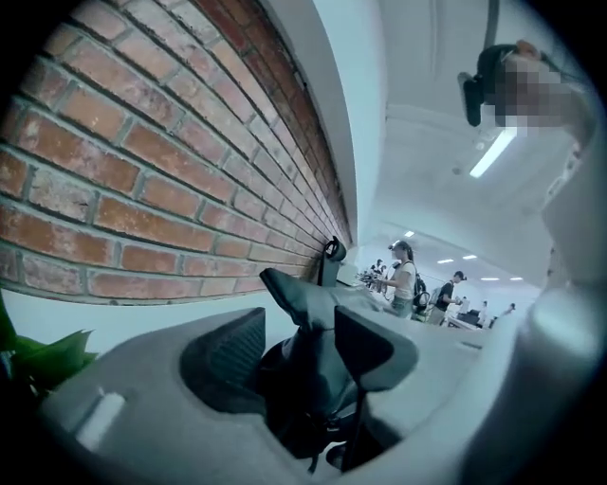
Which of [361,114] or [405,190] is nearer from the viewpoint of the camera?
[361,114]

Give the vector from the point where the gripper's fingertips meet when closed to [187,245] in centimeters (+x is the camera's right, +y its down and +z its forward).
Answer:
(-24.0, -4.2, 13.1)

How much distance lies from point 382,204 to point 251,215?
3234 millimetres

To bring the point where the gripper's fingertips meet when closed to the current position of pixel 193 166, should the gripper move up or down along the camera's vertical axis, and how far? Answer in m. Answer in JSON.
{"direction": "up", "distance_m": 0.185}

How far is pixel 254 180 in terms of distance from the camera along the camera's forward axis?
0.340 metres

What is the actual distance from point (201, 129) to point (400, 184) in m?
3.160

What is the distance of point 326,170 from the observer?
0.681 m

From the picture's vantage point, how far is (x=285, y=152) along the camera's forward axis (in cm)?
39.8

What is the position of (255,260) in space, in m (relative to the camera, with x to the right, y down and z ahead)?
(-0.155, 0.066, 0.450)

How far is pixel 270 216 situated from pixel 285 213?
75 mm

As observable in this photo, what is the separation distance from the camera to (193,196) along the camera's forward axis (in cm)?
22.4

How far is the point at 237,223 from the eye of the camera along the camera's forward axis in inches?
13.35

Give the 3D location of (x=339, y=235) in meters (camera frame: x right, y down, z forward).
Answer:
(0.371, -0.047, 1.456)

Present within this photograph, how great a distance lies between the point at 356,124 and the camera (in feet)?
1.468

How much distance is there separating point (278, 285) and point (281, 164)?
39.7 centimetres

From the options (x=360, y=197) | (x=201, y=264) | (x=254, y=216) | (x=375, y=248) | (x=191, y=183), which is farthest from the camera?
(x=375, y=248)

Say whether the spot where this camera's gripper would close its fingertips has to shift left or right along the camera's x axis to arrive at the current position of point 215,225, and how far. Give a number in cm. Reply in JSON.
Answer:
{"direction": "left", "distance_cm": 20.1}

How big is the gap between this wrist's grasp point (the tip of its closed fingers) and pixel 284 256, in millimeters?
505

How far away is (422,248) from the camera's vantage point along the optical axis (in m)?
3.242

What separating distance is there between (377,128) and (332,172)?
2.231ft

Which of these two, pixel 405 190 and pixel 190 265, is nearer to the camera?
pixel 190 265

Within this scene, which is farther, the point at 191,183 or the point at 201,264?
the point at 201,264

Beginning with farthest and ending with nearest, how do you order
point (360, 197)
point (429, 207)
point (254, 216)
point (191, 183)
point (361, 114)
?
point (429, 207), point (360, 197), point (361, 114), point (254, 216), point (191, 183)

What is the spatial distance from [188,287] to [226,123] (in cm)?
35.8

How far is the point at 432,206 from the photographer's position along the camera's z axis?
88.74 inches

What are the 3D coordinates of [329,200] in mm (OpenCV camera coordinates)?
(163, -247, 863)

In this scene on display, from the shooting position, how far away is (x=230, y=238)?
0.337 metres
